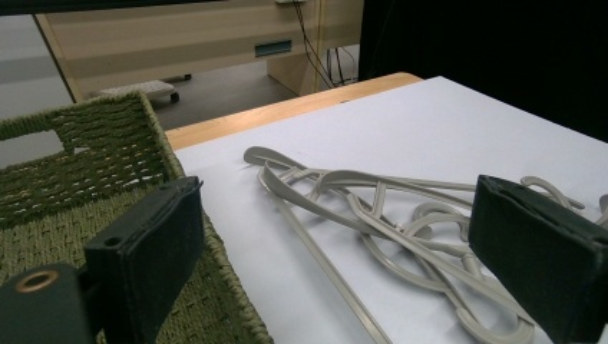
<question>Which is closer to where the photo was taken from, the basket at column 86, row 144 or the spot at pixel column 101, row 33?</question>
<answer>It's the basket at column 86, row 144.</answer>
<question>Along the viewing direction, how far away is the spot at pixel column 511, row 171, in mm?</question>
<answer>435 millimeters or so.</answer>
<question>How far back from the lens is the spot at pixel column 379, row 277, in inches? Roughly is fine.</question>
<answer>About 12 inches.</answer>
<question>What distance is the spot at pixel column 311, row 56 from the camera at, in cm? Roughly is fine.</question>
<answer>176 centimeters, roughly.</answer>
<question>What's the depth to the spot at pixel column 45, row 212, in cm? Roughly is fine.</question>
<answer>Around 32 centimeters.</answer>
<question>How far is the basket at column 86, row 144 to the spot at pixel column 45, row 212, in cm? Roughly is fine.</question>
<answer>Approximately 9 centimeters.</answer>
